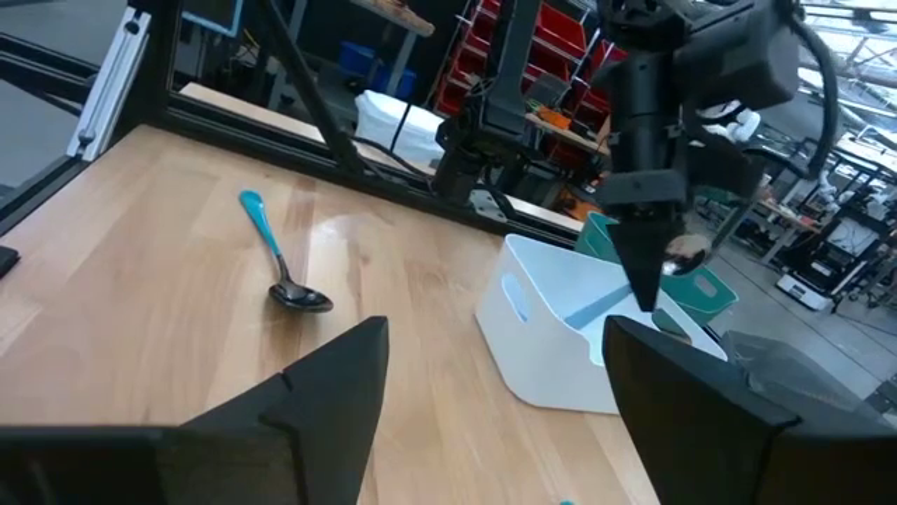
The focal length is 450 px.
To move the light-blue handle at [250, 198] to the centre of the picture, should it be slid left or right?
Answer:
right
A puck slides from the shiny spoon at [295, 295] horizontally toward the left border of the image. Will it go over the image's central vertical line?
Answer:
no
